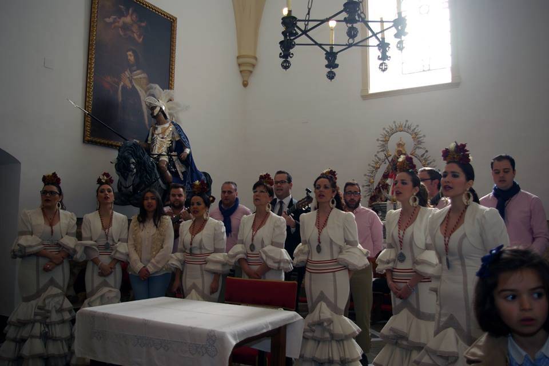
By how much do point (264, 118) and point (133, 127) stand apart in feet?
12.1

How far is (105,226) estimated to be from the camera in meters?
5.43

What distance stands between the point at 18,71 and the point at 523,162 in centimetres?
825

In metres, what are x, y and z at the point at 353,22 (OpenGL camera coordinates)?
(0.80, 1.63, -4.84)

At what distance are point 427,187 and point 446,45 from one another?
5525mm

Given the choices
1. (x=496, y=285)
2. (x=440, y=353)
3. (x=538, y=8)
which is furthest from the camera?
(x=538, y=8)

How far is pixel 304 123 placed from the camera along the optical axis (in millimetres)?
10766

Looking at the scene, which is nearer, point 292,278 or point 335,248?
point 335,248

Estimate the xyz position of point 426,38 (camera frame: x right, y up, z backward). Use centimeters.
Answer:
(315, 299, -988)

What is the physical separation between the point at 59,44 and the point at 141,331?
5920 mm

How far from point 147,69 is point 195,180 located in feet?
7.91

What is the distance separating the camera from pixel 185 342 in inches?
107

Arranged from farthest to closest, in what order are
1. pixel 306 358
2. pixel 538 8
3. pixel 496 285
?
pixel 538 8
pixel 306 358
pixel 496 285

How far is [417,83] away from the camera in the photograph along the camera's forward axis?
32.4 feet

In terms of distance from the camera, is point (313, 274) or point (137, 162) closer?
point (313, 274)

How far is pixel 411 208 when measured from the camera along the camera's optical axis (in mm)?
4227

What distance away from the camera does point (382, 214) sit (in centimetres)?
882

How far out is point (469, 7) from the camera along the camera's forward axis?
9.15 metres

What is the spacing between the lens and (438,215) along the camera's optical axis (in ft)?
12.1

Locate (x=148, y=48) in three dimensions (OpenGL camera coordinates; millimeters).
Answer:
(-2363, 2535, -8984)

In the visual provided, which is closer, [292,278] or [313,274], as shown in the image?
[313,274]

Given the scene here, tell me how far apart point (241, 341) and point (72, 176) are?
5.68 meters

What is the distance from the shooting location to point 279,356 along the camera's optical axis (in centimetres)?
307
